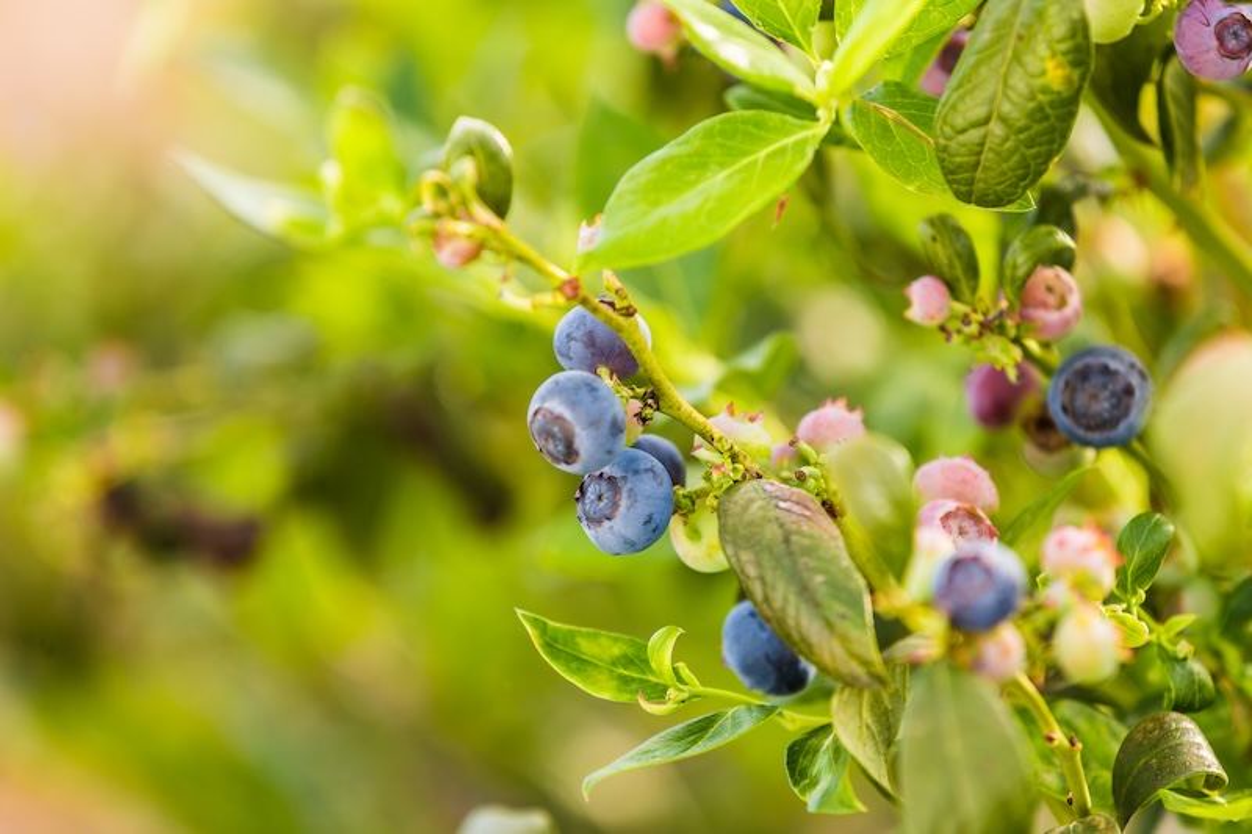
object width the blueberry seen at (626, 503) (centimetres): 1.4
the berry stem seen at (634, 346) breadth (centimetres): 0.3
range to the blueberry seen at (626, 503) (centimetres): 27.1
